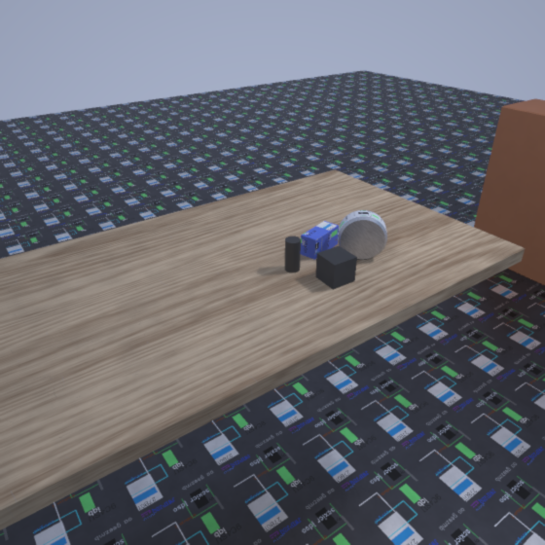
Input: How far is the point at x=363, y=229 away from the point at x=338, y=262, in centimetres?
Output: 10.0
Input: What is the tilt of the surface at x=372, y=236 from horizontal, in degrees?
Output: 90
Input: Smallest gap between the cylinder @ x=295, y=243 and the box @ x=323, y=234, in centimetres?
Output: 3.8
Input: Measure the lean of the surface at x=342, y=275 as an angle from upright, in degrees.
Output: 0
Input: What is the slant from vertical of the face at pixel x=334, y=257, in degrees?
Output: 89
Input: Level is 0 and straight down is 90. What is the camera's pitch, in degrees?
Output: 31
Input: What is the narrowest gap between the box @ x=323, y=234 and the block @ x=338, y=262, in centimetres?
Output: 4.7
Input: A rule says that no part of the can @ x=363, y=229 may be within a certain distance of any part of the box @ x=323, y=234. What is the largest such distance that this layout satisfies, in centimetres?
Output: 1.4
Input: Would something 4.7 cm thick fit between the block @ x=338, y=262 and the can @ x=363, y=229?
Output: no
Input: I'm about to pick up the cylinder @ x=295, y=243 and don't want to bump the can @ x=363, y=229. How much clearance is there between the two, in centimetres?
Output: 7.5
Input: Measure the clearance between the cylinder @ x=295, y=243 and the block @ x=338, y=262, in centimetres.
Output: 3.3
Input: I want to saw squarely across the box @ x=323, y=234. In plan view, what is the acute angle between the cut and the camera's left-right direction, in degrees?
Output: 39
